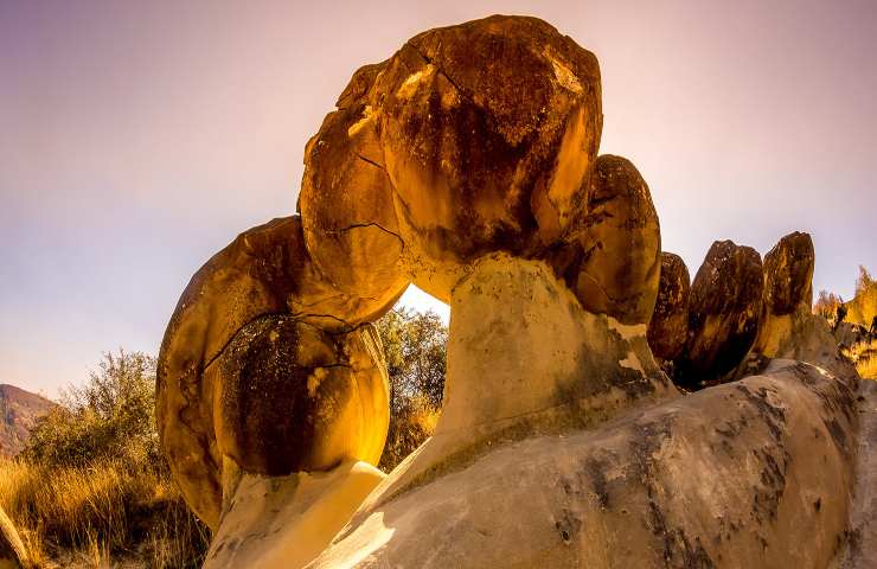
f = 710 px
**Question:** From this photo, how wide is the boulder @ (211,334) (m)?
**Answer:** Best guess: 1.110 m.

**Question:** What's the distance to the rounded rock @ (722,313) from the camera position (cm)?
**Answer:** Its depth is about 457.8 cm.

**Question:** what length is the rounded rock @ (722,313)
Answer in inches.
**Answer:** Estimated 36.5 in.

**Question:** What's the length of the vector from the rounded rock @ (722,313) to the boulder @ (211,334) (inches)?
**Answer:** About 124.2 in apart.

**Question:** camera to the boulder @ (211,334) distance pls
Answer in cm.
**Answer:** I'd say 331.1 cm.

